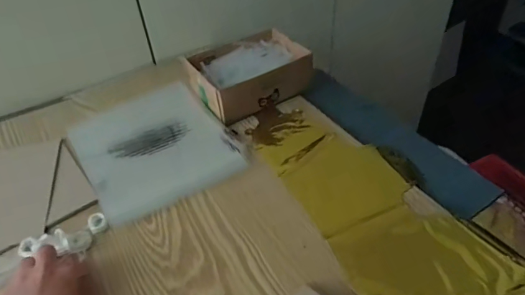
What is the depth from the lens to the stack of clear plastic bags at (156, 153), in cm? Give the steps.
Edge pixels: (101, 209), (241, 143)
True size across the line of sight ≈ 23.7 cm
Apparent size = √((241 - 101)² + (209 - 143)²) = 155 px
Focal length ≈ 400 px
Depth = focal length × true size / apparent size = 400 × 23.7 / 155 = 61.2 cm
